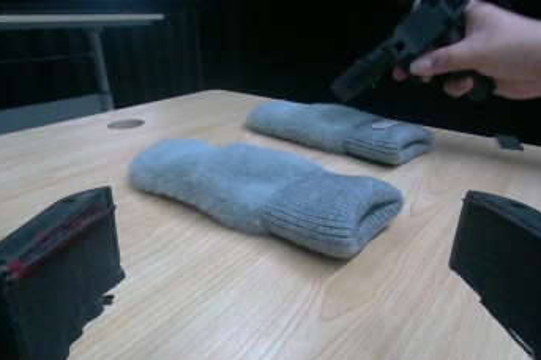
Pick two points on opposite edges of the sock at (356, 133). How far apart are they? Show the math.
Real size ≈ 20.6 cm
Opposite edges: (254, 107), (425, 152)
Apparent size = √((425 − 254)² + (152 − 107)²) = 177 px
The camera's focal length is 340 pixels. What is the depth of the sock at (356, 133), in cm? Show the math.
Depth = focal length × real size / apparent size = 340 × 20.6 / 177 = 39.6 cm
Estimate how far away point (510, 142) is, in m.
0.386
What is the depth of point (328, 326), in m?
0.165
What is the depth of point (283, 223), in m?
0.217
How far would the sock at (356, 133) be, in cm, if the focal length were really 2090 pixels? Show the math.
Depth = focal length × real size / apparent size = 2090 × 20.6 / 177 = 243.2 cm
